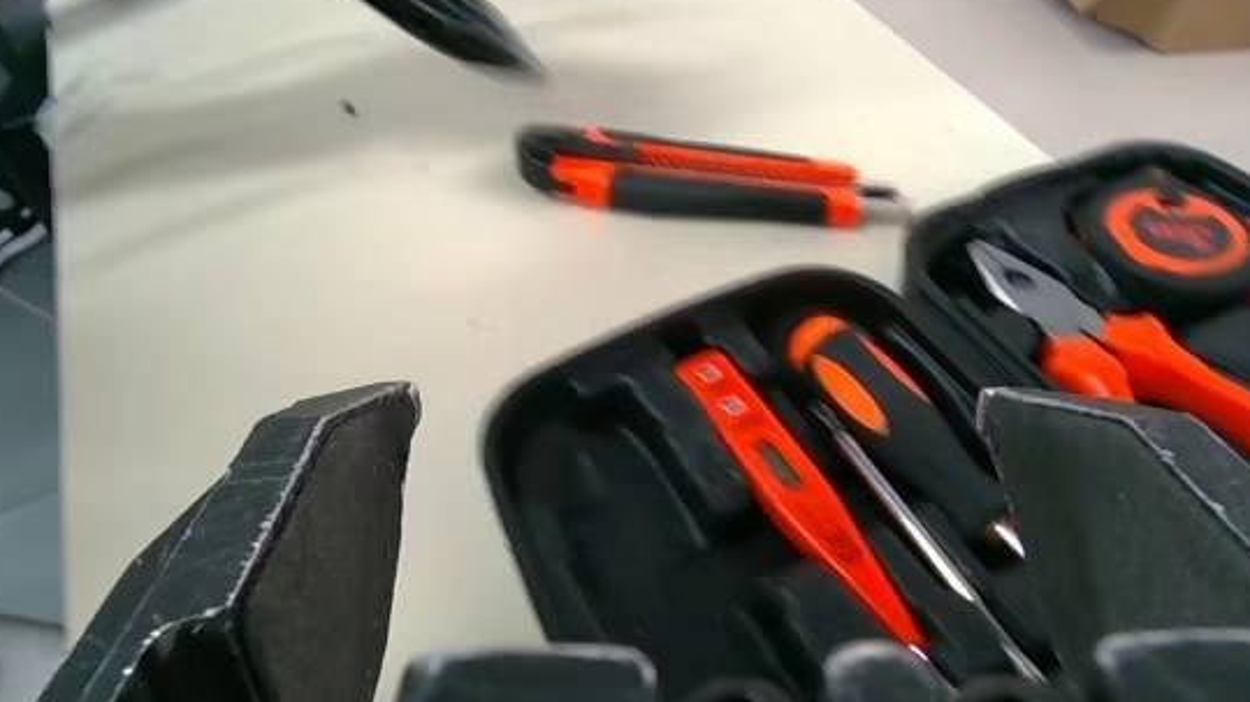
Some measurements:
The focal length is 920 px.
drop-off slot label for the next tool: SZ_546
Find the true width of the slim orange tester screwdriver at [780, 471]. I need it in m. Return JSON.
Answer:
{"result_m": 0.019}
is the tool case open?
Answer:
yes, it's open
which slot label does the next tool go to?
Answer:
SZ_546
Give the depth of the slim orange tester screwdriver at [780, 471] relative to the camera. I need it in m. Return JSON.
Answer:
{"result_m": 0.253}
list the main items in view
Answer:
utility knife, tool case, screwdrivers, pliers, tape measure, gripper fingers
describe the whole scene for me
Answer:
An open black tool case sits on a pale table, holding orange and black hand tools, with some slots empty. A utility knife lies on the table outside the case. Dark gripper fingers frame the bottom of the shot, and the image is a bit blurry.
